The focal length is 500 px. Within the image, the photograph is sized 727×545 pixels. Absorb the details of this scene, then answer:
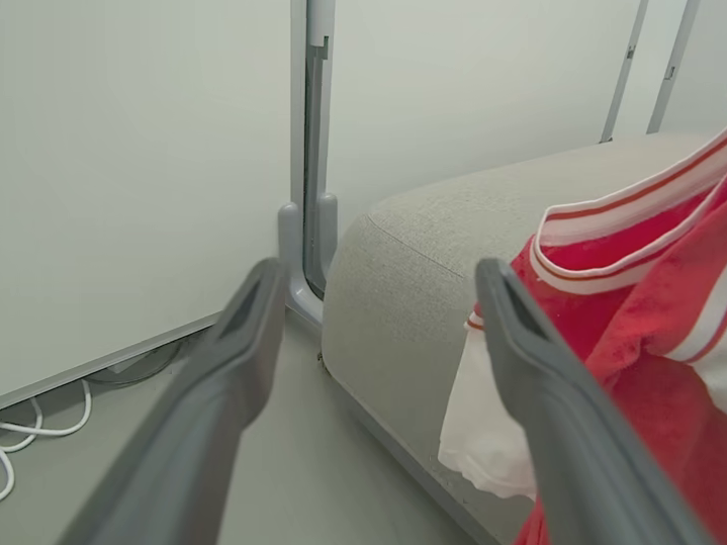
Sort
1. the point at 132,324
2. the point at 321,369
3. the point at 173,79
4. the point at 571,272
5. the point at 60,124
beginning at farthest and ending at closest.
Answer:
the point at 321,369 → the point at 132,324 → the point at 173,79 → the point at 60,124 → the point at 571,272

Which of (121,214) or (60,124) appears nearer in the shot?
(60,124)

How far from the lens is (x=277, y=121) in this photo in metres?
0.73

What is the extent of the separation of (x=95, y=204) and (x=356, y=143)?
41.4cm

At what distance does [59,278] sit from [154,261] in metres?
0.12

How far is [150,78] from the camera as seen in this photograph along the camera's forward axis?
59.2 cm

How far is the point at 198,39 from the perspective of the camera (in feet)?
1.99

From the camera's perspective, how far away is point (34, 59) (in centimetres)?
51.2

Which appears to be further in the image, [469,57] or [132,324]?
[469,57]

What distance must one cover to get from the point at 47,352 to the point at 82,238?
16.2 cm

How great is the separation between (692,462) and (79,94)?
2.099 feet

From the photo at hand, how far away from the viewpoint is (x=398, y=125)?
2.914 ft

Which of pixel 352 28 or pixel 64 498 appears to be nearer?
pixel 64 498

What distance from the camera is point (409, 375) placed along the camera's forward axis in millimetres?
512

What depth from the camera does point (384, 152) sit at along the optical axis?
897 mm

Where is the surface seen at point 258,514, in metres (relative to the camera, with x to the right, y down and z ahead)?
(-0.124, 0.287, 0.614)

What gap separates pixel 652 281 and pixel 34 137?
2.010 feet

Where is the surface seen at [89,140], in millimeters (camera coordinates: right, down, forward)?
(-318, -155, 582)

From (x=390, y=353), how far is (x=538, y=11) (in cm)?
85.2

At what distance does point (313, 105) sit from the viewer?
2.486 ft

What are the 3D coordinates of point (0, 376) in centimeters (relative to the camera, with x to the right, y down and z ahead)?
(-45.0, 12.9, 64.1)

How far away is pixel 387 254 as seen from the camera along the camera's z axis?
529 mm

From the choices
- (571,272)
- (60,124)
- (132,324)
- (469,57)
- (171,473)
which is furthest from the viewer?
(469,57)
